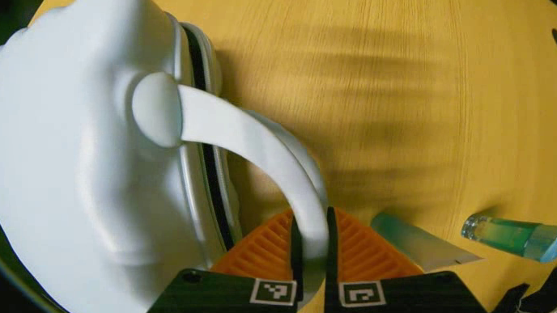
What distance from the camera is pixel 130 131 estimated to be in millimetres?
97

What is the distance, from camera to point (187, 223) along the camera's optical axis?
12.6 centimetres

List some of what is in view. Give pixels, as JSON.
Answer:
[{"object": "suitcase", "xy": [77, 152]}]

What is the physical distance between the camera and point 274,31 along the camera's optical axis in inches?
9.79

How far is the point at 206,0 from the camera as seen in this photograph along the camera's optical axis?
0.249m

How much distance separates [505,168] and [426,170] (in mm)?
139

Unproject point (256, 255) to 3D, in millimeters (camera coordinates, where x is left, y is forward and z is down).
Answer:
(10, 101, 47)

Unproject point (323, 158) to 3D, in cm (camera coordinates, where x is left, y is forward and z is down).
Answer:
(-4.2, 24.3, 0.2)

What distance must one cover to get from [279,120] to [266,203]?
0.090m

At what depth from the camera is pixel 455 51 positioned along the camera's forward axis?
9.67 inches

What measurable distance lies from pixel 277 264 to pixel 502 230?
0.726 feet

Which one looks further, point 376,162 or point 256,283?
point 376,162

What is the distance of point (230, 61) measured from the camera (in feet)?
0.805

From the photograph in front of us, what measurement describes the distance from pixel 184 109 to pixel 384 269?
112 mm

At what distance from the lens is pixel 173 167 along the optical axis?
11.9cm

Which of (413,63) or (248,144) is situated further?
(413,63)

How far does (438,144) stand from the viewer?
0.245 m

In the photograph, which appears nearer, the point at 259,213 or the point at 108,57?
the point at 108,57
